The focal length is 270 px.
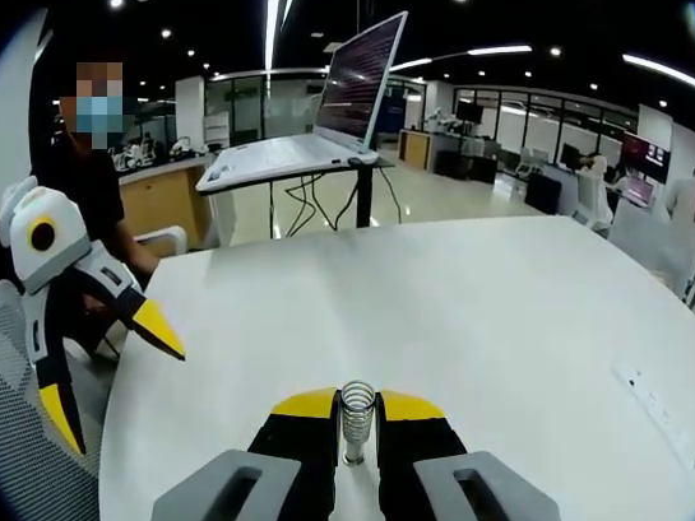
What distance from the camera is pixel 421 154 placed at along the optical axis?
15.539 ft

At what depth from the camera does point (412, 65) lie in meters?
4.907

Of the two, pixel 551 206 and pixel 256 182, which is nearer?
pixel 256 182

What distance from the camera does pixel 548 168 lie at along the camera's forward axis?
10.787 feet

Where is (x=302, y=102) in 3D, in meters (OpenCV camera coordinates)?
(-1.007, -3.558, 5.256)

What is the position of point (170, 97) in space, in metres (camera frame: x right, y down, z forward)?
(-4.233, -3.966, 4.523)

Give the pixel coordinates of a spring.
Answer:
(357, 419)

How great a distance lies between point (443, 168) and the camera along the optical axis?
460.7 cm

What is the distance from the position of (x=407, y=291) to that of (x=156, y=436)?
0.332 metres

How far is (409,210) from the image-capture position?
2906mm

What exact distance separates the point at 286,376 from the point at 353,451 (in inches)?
4.05

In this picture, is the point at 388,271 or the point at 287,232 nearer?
the point at 388,271

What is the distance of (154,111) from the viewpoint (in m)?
4.429

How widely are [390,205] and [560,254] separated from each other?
8.773ft

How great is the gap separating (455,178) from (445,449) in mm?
5136

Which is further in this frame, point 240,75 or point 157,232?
point 240,75

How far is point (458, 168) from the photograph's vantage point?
4461 mm

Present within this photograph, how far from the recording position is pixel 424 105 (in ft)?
17.621
